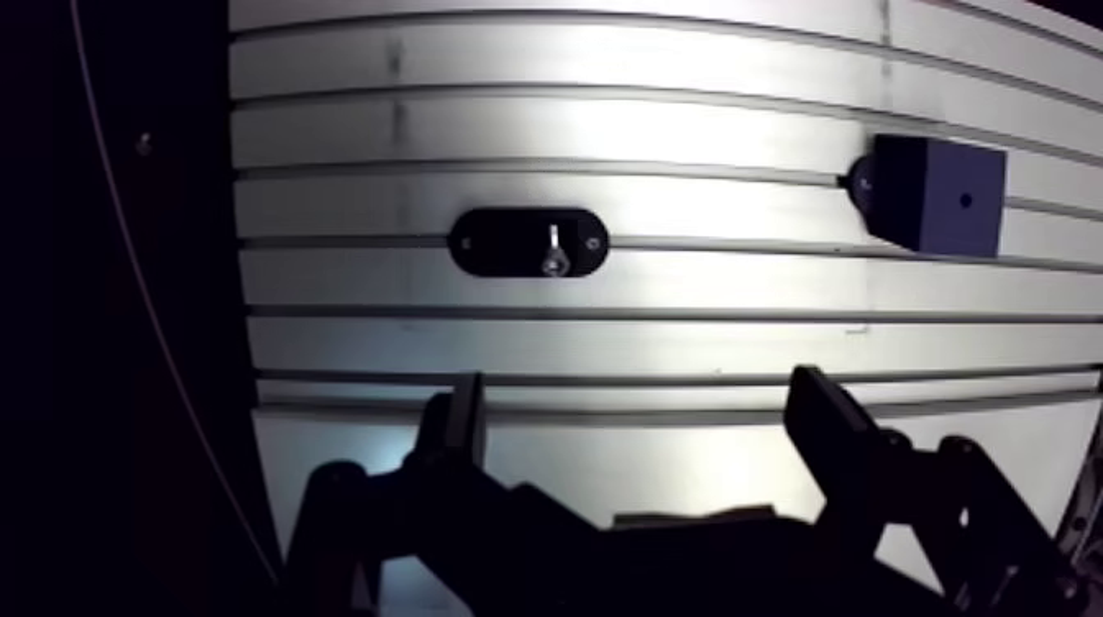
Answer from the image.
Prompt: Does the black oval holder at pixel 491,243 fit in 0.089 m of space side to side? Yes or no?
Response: Yes

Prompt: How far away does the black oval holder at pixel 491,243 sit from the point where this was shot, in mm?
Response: 403 mm

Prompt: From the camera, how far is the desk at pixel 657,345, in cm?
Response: 43.8 cm

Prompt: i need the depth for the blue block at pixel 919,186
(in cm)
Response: 33.7 cm

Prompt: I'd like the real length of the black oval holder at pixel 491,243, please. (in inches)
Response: 4.2 in

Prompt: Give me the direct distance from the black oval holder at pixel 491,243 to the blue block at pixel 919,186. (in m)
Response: 0.282 m

